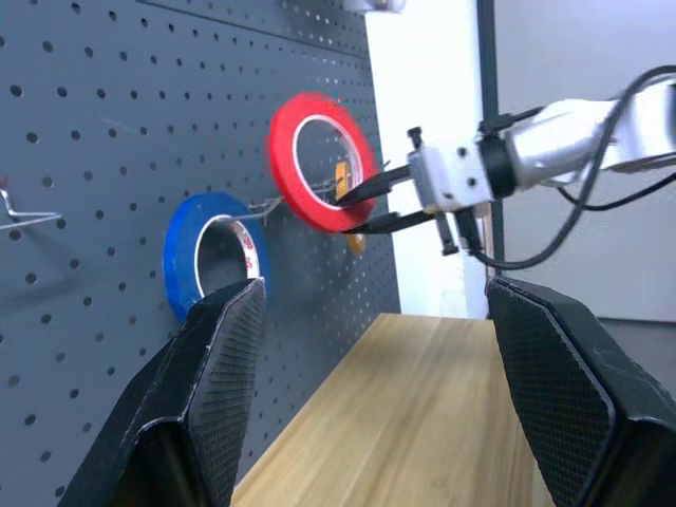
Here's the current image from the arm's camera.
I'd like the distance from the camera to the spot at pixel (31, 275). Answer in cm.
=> 22.9 centimetres
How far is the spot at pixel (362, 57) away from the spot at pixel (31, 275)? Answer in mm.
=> 534 millimetres
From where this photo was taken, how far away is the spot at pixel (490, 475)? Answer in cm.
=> 34.0 centimetres
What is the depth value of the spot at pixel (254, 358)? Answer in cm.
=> 9.8 centimetres
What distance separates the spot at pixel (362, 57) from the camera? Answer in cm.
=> 61.3 centimetres
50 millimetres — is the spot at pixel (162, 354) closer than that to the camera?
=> No
